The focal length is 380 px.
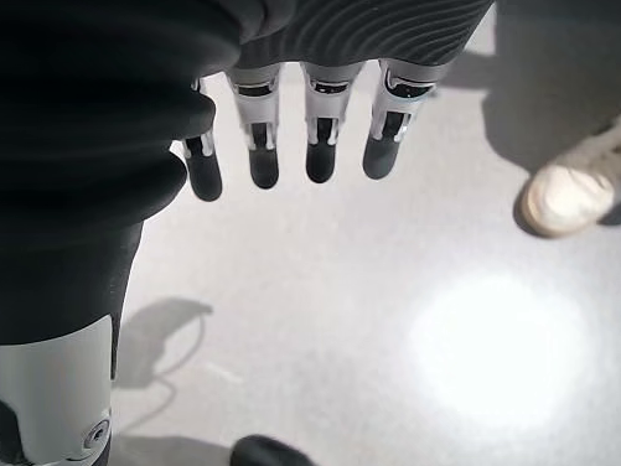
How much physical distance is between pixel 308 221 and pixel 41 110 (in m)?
0.550

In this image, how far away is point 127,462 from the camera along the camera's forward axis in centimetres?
51.8

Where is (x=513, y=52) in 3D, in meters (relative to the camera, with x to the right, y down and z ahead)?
(0.329, -0.292, 0.633)

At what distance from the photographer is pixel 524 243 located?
54.5 cm

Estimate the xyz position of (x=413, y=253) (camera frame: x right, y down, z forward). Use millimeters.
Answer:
(149, 30, 559)

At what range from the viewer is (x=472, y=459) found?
480 mm

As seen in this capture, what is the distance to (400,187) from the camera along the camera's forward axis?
589 millimetres

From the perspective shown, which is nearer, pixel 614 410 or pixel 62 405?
pixel 62 405

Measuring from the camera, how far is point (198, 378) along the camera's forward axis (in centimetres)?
54.2

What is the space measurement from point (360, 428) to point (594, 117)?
1.867 feet

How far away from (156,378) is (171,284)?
13.9 centimetres

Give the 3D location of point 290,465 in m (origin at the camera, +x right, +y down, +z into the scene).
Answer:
(-0.026, 0.298, 0.483)

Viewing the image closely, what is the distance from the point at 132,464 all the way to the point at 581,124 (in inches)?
32.24

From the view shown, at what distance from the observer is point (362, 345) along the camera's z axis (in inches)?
20.94

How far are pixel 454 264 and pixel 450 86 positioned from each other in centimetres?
29.5

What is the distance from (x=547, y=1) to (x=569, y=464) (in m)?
0.697

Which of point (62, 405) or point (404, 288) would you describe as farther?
point (404, 288)

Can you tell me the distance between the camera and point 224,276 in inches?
22.81

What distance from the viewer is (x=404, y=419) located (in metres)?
0.500

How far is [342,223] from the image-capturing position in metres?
0.583

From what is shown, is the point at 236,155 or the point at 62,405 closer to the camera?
the point at 62,405
